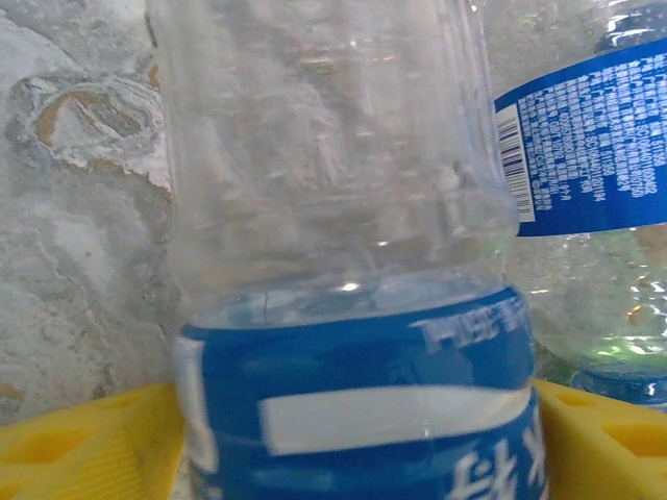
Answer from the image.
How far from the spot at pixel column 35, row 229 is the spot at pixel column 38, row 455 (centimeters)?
roughly 4.5cm
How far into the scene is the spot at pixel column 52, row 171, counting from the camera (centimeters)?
Somewhere near 8.7cm.
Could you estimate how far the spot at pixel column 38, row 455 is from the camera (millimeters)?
Maybe 69mm.
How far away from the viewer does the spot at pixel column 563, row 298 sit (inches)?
It's roughly 4.2in from the lens.
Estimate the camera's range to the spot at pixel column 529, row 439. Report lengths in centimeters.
The camera is 6.9cm from the spot at pixel column 529, row 439.
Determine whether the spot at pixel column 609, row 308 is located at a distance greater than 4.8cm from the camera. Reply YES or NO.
YES
